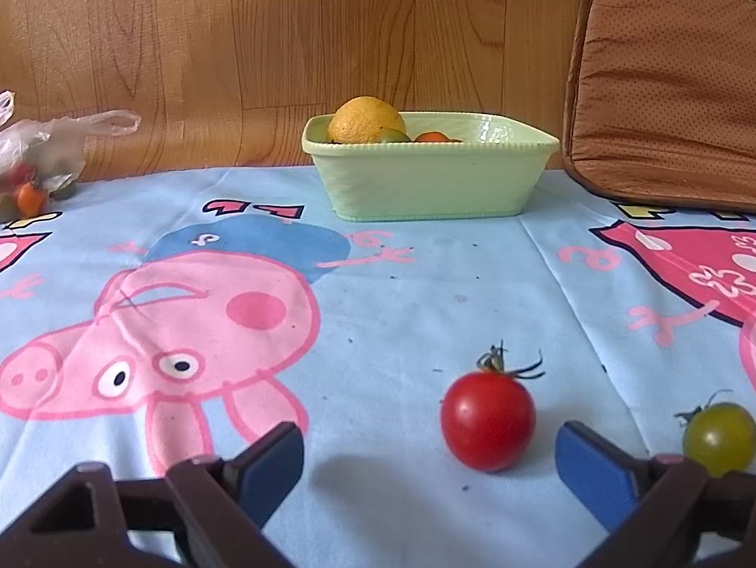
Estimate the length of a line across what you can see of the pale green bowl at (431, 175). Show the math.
True span: about 14.7 cm
Opposite edges: (318, 169), (546, 161)
Span in the image = sqrt((546 - 318)^2 + (169 - 161)^2) = 228 px
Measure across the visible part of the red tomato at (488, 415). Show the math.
True span: about 3.1 cm
Opposite edges: (468, 466), (506, 370)
Span in the image = sqrt((506 - 468)^2 + (466 - 370)^2) = 103 px
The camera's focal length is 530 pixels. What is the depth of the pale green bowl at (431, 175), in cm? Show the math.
Depth = focal length * true span / span in the image = 530 * 14.7 / 228 = 34.2 cm
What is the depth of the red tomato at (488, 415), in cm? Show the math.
Depth = focal length * true span / span in the image = 530 * 3.1 / 103 = 16.0 cm
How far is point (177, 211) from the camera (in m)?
0.349
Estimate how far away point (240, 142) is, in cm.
48.9
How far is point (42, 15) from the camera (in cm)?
38.8
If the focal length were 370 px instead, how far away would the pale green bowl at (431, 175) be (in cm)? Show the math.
Depth = focal length * true span / span in the image = 370 * 14.7 / 228 = 23.9 cm
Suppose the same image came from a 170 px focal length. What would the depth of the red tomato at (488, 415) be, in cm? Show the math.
Depth = focal length * true span / span in the image = 170 * 3.1 / 103 = 5.1 cm
